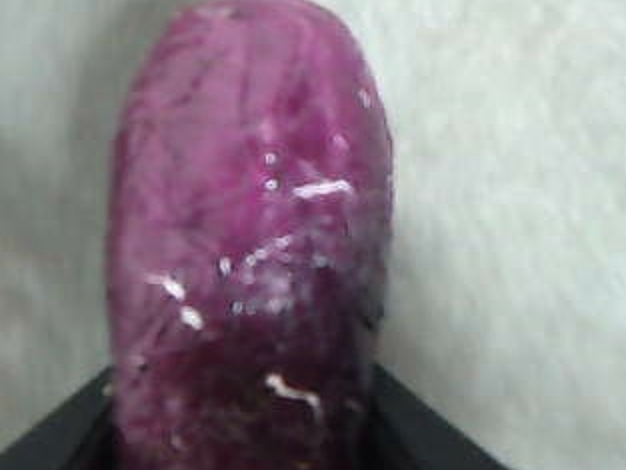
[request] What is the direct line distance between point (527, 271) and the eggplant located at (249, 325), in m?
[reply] Somewhere around 0.069 m.
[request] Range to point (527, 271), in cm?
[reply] 15.3 cm, roughly.
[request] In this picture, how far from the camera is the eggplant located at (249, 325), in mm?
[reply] Approximately 97 mm.
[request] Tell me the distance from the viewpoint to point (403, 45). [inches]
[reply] It's 6.1 in away.
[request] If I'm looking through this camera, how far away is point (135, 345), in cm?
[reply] The depth is 10.1 cm.
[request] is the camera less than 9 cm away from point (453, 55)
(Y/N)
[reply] N.
